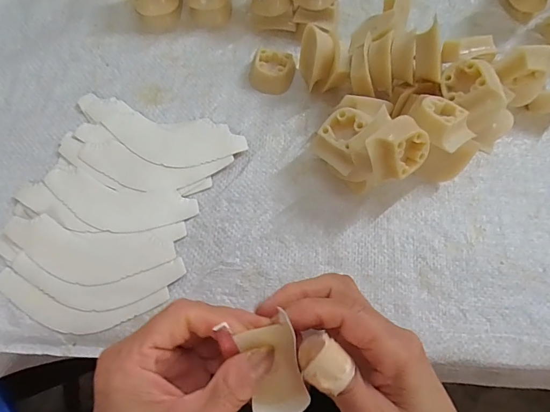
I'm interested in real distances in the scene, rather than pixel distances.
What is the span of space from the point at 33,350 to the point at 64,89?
210 millimetres

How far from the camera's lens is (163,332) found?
0.184 metres

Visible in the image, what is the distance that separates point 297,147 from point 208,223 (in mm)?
98

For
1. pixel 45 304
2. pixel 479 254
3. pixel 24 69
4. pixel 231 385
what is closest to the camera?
pixel 231 385

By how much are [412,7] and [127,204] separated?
332 millimetres

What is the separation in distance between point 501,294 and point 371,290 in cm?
10.0

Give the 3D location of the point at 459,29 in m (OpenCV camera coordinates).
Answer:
(0.180, -0.172, 0.373)

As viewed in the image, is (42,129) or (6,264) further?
(42,129)

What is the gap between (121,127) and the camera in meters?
0.313

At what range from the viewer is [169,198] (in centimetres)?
29.5

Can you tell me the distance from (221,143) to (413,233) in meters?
0.170

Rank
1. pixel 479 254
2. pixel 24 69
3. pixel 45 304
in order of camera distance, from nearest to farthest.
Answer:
1. pixel 45 304
2. pixel 479 254
3. pixel 24 69

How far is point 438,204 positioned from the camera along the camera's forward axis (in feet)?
1.022

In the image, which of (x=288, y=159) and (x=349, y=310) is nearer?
(x=349, y=310)

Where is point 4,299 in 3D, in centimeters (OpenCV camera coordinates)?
(-18.5, 6.4, 26.2)

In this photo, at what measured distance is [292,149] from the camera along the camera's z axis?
1.045 feet

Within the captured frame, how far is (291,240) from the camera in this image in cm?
29.3

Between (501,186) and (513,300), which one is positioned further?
(501,186)

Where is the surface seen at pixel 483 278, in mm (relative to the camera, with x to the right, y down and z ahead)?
(159, 55, 291)

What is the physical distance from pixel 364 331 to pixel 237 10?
1.060 ft

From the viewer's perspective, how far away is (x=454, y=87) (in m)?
0.293

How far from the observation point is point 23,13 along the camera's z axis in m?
0.354

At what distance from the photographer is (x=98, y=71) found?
336 mm
